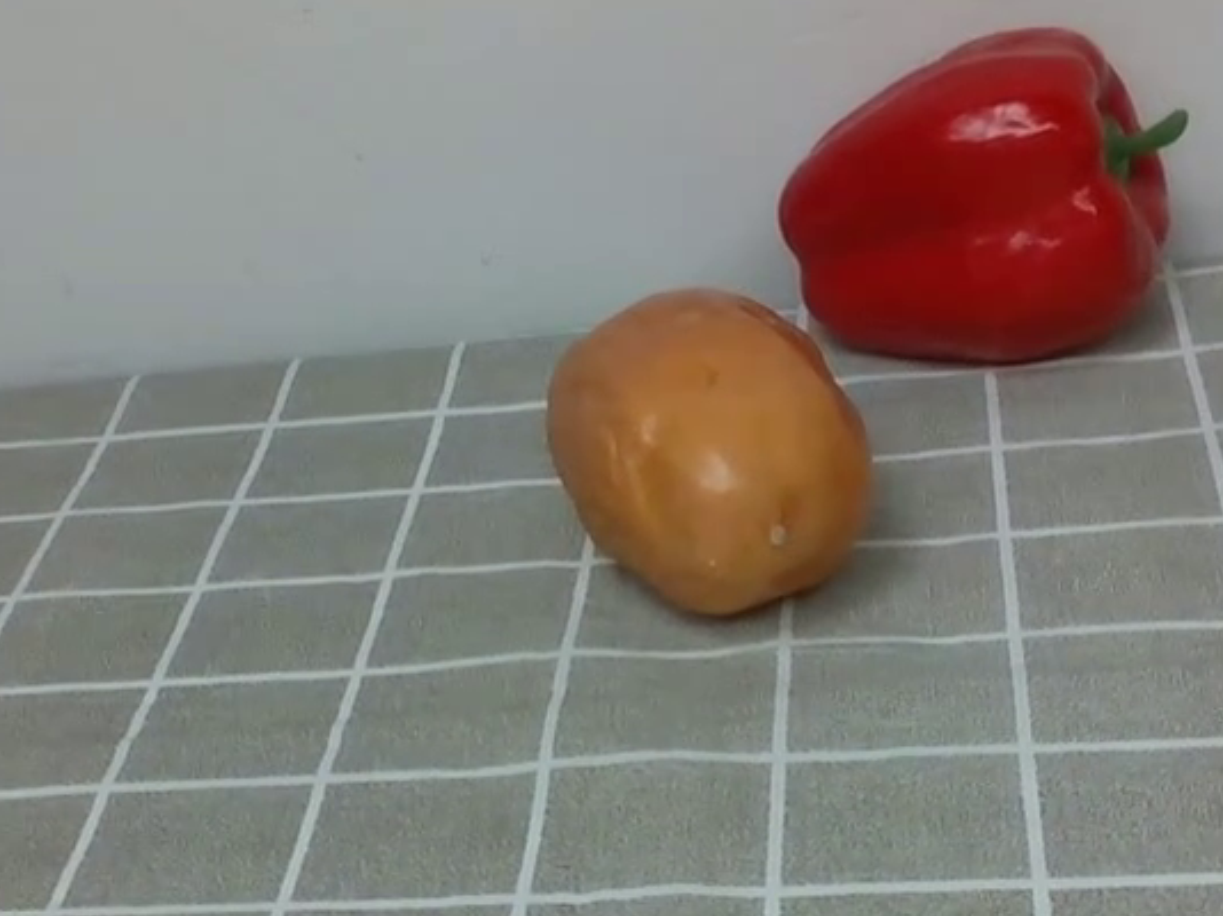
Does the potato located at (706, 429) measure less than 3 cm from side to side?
No.

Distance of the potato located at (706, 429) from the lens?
41.3 cm.

